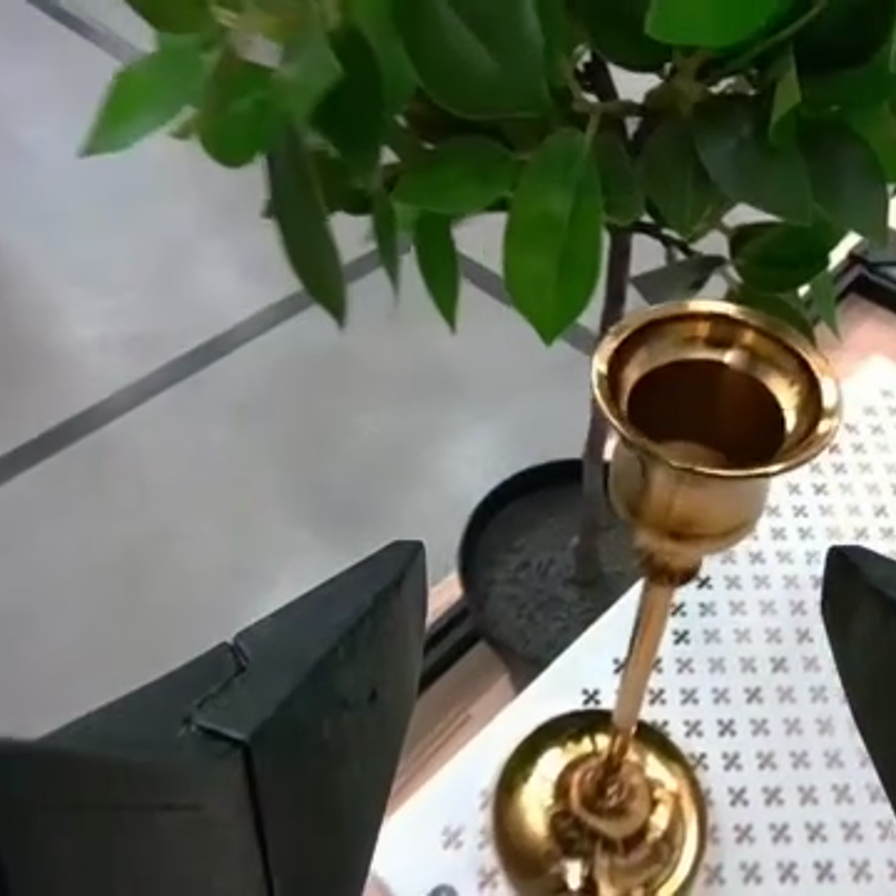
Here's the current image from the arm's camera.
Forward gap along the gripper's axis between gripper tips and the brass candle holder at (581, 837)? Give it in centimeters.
The brass candle holder at (581, 837): 9.9cm.
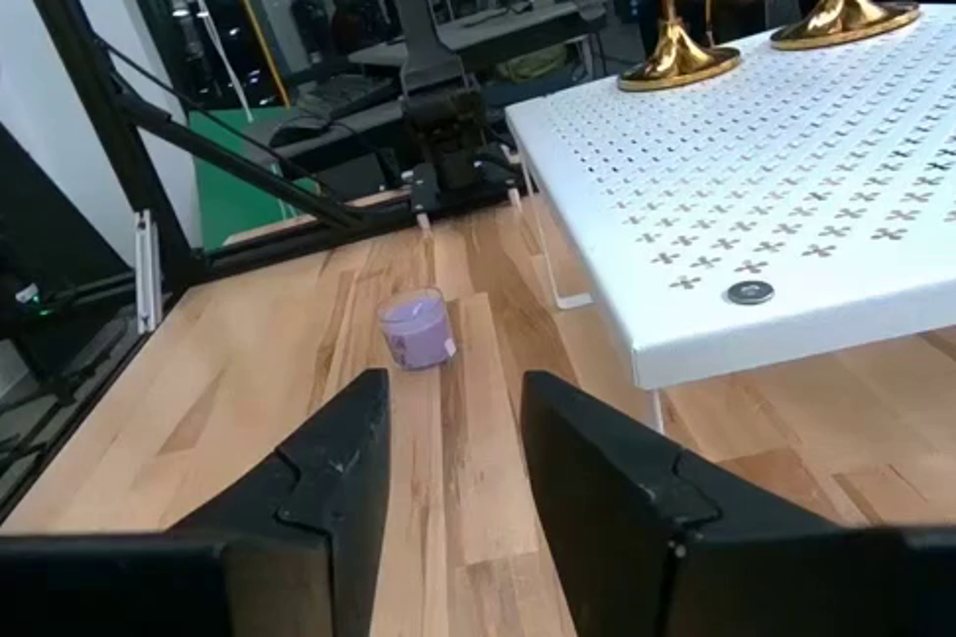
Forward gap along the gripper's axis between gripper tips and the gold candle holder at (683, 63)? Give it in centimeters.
The gold candle holder at (683, 63): 27.2cm.
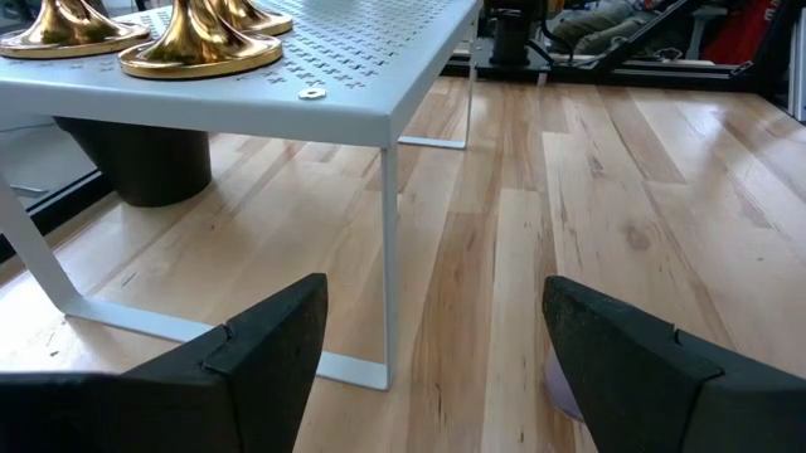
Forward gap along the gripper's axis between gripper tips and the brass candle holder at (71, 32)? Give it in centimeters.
The brass candle holder at (71, 32): 11.9cm.
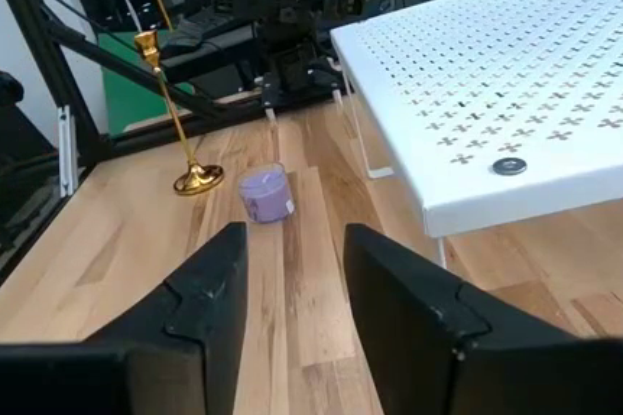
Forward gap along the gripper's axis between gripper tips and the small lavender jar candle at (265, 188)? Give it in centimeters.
The small lavender jar candle at (265, 188): 32.1cm.
